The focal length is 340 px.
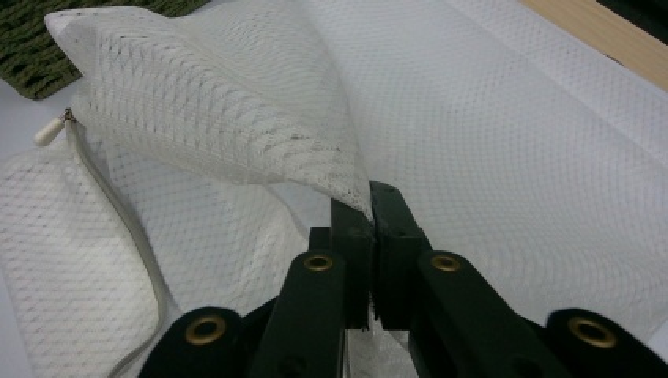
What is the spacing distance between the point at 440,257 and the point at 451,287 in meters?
0.01

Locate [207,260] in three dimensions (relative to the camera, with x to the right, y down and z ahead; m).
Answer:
(-0.077, 0.044, 0.208)

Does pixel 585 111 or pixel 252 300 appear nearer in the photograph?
pixel 252 300

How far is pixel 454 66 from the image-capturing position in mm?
281

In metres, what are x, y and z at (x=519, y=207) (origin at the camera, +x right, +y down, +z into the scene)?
(0.128, 0.013, 0.235)

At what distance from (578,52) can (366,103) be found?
0.610ft

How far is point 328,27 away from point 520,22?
0.553 ft

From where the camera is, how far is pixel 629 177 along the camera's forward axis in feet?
0.82

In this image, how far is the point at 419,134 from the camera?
0.834ft

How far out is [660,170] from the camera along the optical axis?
25.1 centimetres

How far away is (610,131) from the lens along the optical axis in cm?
26.3

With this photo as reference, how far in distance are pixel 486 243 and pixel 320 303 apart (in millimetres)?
188

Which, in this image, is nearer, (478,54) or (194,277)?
(194,277)

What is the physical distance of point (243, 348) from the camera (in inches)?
2.32

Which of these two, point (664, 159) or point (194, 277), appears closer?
point (194, 277)

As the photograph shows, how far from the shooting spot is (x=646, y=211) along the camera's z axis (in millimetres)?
239

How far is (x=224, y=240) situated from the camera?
211 mm

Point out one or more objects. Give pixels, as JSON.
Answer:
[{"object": "mesh bag", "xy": [213, 111]}]
